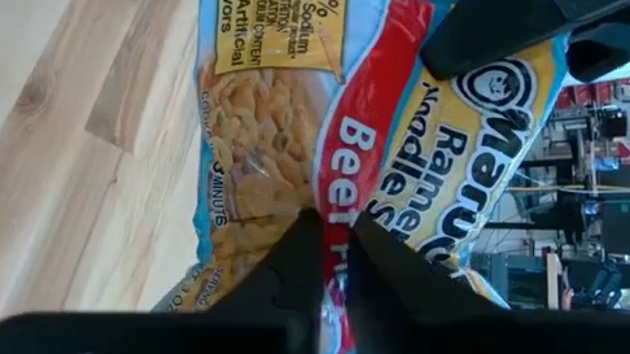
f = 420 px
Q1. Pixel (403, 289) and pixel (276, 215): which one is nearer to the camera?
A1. Pixel (403, 289).

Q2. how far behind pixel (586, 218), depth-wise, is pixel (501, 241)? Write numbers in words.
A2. Fifty-two centimetres.

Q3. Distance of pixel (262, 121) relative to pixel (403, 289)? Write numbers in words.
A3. Six centimetres.

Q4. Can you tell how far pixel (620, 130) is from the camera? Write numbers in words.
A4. Three hundred seventy-four centimetres.

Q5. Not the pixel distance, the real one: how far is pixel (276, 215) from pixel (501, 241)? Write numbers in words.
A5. Three hundred fourteen centimetres.

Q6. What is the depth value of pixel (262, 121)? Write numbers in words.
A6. Eleven centimetres.

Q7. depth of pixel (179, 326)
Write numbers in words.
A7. Three centimetres.

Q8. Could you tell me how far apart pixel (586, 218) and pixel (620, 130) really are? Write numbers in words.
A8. One hundred eighty-six centimetres.

